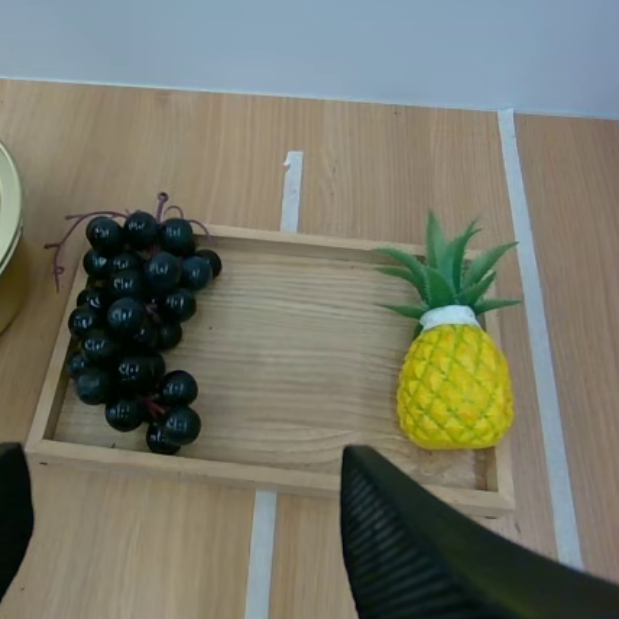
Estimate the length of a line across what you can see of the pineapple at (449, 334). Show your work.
Actual size ≈ 11.1 cm
Edge pixels: (447, 241), (452, 447)
Size in the image = √((452 - 447)² + (447 - 241)²) = 206 px
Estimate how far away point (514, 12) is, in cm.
37.3
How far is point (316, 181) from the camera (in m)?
0.42
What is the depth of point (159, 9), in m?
0.40
